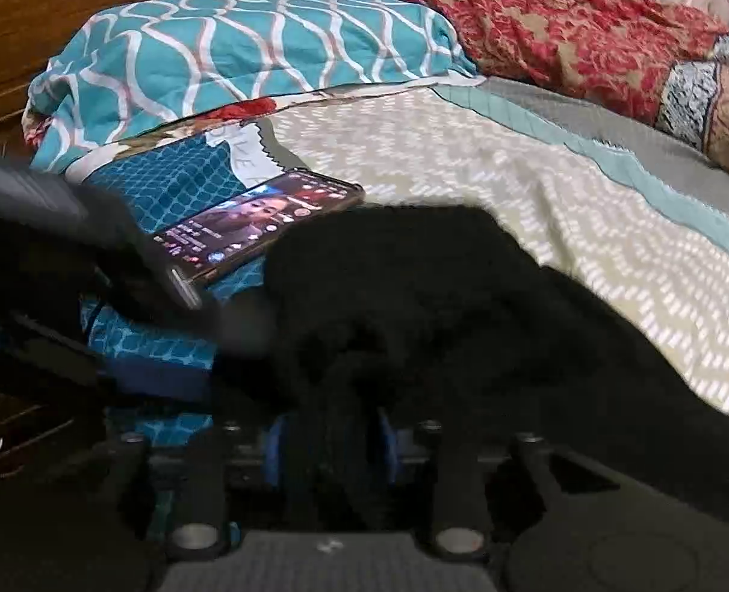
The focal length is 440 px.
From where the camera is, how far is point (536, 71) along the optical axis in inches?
23.52

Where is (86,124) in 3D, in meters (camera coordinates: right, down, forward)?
(-0.314, -0.200, 0.417)

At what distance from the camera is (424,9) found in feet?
2.05

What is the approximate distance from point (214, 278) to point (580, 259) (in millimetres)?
220

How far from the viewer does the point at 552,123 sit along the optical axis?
1.627ft

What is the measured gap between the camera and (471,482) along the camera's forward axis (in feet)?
0.24

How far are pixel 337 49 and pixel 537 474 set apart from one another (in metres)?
0.59

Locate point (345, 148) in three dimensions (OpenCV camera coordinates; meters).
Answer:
(-0.016, -0.134, 0.395)

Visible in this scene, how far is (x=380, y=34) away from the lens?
0.57 m

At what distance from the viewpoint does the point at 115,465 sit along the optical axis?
7.0cm

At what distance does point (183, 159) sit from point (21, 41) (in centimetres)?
54.0

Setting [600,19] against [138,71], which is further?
[600,19]

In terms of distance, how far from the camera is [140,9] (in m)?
0.49

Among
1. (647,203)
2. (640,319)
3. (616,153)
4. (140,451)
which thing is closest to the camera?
(140,451)

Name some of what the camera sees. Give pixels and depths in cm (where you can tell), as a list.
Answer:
- pants (428, 307)
- teal patterned pillow (247, 47): 47.1 cm
- lit phone (259, 215): 29.6 cm
- red floral blanket (547, 17): 61.1 cm

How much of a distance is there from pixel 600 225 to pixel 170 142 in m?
0.40

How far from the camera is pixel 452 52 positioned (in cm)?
64.1

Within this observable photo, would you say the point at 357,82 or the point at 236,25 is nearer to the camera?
the point at 236,25
